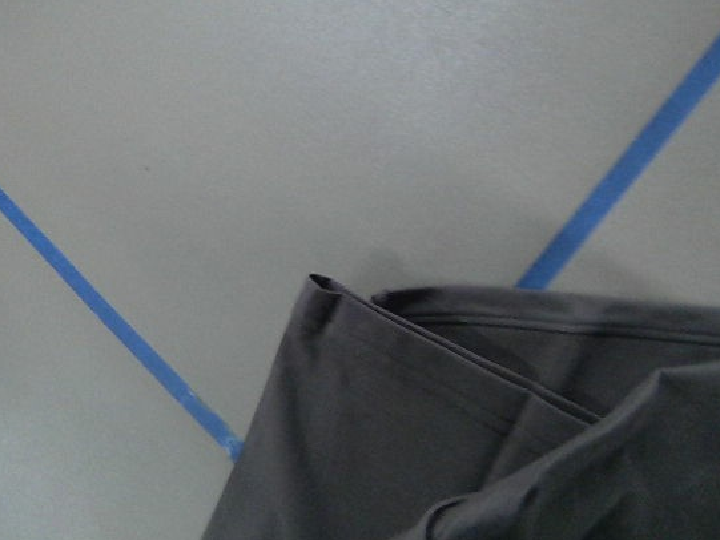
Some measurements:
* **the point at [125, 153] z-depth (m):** 0.323
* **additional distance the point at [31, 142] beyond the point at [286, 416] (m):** 0.064
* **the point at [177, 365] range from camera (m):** 0.306
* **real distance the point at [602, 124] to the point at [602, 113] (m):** 0.004
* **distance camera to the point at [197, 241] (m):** 0.305
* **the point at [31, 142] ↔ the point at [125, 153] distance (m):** 0.069
